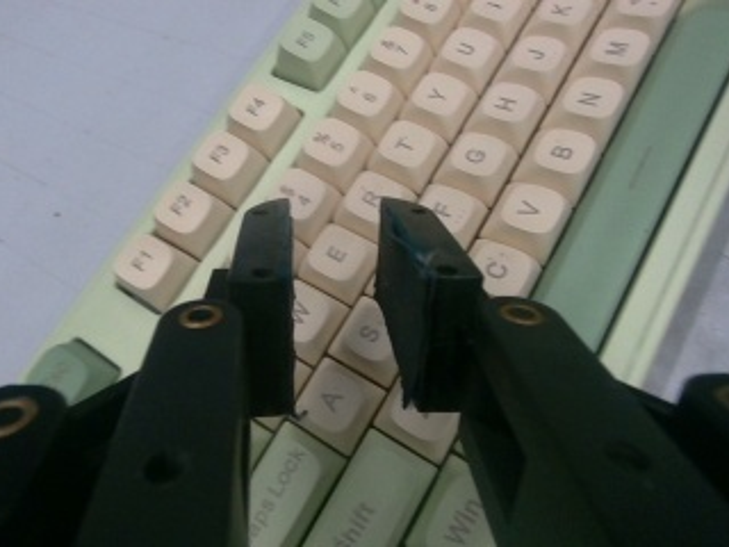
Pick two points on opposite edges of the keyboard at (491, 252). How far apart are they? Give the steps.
Physical span ≈ 14.1 cm
Edges: (249, 77), (648, 366)
Apparent span = √((648 - 249)² + (366 - 77)²) = 493 px
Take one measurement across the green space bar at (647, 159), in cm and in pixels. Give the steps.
Physical span ≈ 1.7 cm
Edges: (614, 143), (679, 175)
Apparent span = √((679 - 614)² + (175 - 143)²) = 72 px
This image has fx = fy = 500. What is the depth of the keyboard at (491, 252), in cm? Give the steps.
Depth = focal length · physical span / apparent span = 500 · 14.1 / 493 = 14.3 cm
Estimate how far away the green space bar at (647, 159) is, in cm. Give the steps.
Depth = focal length · physical span / apparent span = 500 · 1.7 / 72 = 11.8 cm
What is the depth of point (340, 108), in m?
0.145
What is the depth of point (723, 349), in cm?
12.7
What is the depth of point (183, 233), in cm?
13.8
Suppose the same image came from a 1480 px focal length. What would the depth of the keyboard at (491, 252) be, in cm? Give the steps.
Depth = focal length · physical span / apparent span = 1480 · 14.1 / 493 = 42.3 cm
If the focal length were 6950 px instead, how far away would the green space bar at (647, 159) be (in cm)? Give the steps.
Depth = focal length · physical span / apparent span = 6950 · 1.7 / 72 = 164.1 cm
